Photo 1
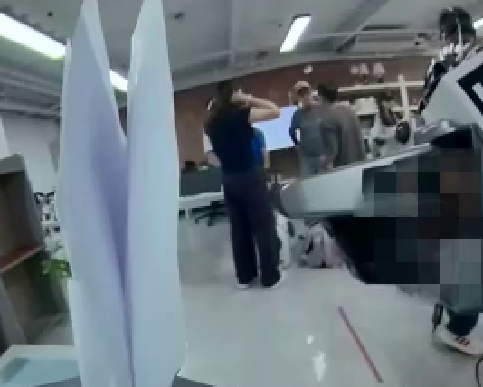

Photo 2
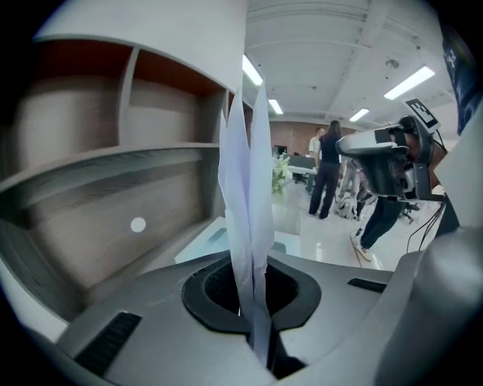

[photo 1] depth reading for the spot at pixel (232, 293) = 2.3 meters
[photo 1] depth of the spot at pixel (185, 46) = 4.1 meters
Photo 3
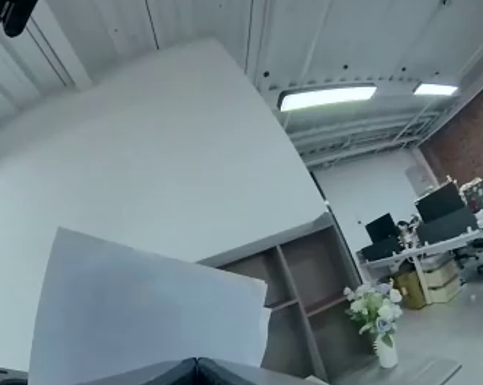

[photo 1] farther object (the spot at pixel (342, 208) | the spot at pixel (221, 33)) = the spot at pixel (221, 33)
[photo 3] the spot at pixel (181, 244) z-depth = 0.9 meters
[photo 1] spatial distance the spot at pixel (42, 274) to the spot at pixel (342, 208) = 1.0 meters
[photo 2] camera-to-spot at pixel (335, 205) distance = 2.1 meters
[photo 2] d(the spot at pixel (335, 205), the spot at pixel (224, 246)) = 2.6 meters
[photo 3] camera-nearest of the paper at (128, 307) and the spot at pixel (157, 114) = the paper at (128, 307)
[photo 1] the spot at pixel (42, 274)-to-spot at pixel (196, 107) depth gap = 4.6 meters
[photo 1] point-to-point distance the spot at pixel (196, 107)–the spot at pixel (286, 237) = 3.6 meters
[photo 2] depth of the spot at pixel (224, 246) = 0.4 meters
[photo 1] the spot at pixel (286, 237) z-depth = 2.8 meters
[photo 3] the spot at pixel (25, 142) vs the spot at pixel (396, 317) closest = the spot at pixel (396, 317)
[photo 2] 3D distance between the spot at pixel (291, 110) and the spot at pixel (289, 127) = 0.7 meters
